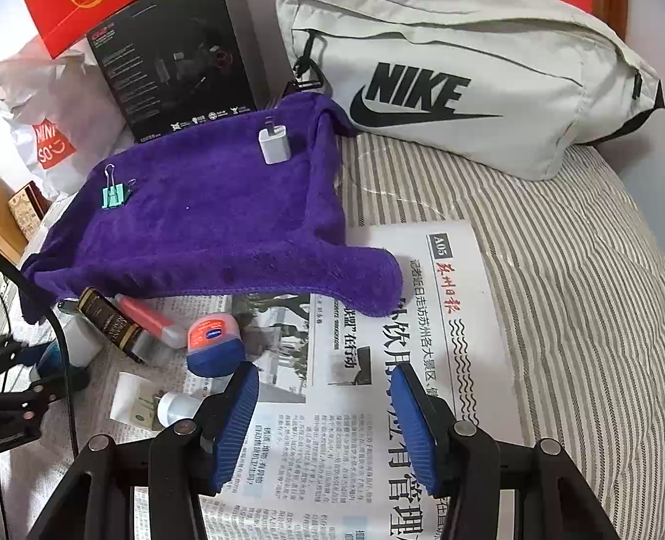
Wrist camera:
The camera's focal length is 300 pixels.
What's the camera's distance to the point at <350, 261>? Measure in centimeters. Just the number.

16

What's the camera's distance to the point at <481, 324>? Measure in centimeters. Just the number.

16

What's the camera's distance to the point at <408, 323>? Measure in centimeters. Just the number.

17

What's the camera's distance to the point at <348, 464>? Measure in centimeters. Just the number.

13

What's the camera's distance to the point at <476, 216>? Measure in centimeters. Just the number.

22

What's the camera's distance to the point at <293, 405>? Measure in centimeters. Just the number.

15

